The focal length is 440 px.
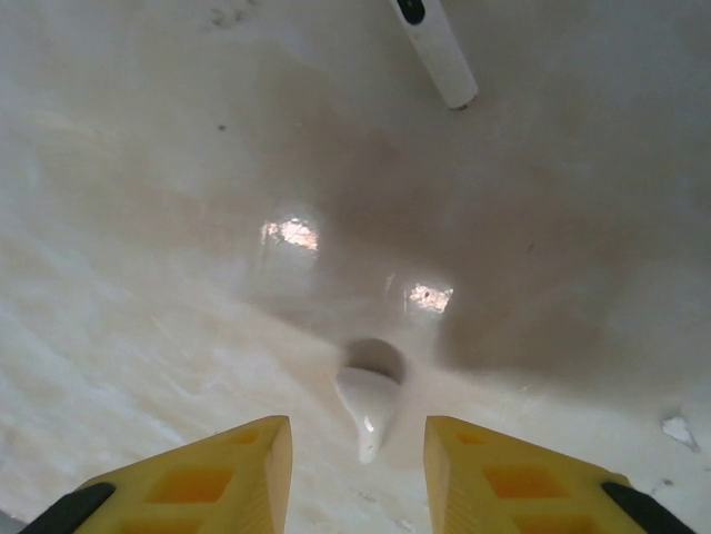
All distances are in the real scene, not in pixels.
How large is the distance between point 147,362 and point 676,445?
5.50 inches

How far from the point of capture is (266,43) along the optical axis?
81 millimetres

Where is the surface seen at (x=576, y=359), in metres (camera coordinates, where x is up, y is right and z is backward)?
(-0.019, 0.048, -0.095)

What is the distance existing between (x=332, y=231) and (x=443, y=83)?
1.46 inches

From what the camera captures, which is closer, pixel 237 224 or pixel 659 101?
pixel 659 101

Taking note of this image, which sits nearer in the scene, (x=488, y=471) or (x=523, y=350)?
(x=488, y=471)

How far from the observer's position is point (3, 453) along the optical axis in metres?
0.178

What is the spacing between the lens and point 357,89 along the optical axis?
3.17 inches

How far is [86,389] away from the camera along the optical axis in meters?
0.144

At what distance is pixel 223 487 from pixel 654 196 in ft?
0.283

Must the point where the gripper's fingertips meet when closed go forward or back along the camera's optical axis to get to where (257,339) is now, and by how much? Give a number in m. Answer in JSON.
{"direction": "forward", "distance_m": 0.022}

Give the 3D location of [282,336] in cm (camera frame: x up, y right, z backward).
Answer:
(-1.7, -1.9, -11.2)

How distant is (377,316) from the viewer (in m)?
0.102

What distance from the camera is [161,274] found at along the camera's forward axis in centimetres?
11.3

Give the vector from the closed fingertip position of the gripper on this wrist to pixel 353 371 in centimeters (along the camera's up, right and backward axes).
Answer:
(1.0, -0.1, -1.8)

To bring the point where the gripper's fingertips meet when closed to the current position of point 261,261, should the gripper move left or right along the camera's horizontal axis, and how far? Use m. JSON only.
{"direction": "left", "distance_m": 0.023}

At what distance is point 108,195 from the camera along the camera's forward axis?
0.105 meters

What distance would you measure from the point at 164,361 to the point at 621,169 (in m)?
0.123

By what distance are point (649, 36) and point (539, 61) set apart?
16mm

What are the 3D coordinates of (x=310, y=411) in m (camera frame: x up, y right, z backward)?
(-0.039, -0.013, -0.122)

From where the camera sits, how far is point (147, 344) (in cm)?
12.6

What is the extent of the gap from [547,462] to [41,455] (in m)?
0.190

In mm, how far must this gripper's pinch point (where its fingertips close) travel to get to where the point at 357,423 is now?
24

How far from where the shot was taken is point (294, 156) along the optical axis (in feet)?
0.294
